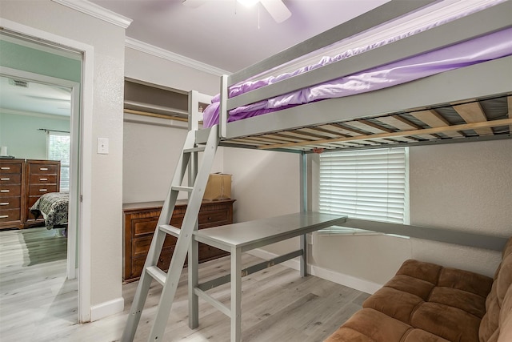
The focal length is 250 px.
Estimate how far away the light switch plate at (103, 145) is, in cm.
201.6
